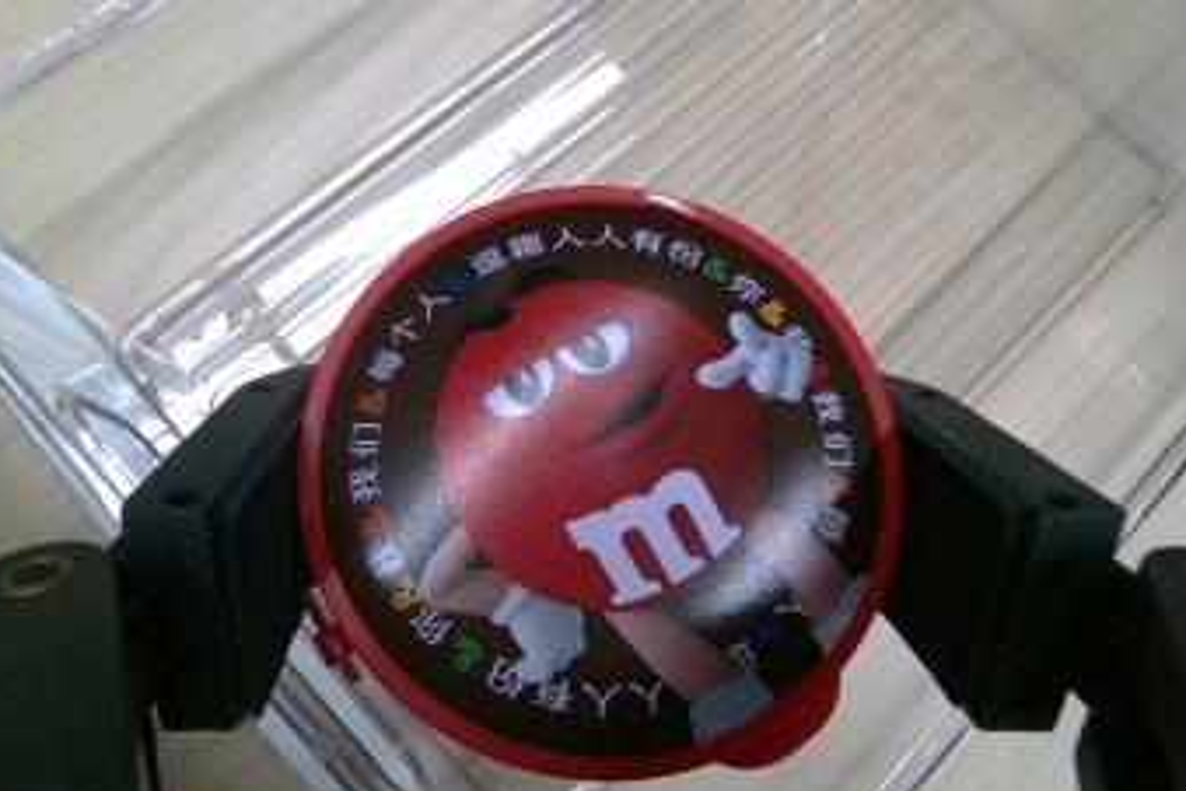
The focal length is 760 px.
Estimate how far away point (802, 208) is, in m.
0.20
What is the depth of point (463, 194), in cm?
19.6
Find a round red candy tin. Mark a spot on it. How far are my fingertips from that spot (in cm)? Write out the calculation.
Where the fingertips would meet: pixel (603, 433), depth ≈ 11.2 cm
Round red candy tin: pixel (599, 460), depth ≈ 6.8 cm
Ahead = object depth − fingertip depth = 6.8 − 11.2 = -4.4 cm
Right of the fingertips ≈ -0.4 cm
Down from the fingertips ≈ 0.2 cm
Straight-line distance = √(ahead² + right² + down²) = √((-4.4)² + (-0.4)² + 0.2²) = 4.4 cm
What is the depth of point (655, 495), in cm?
6.8
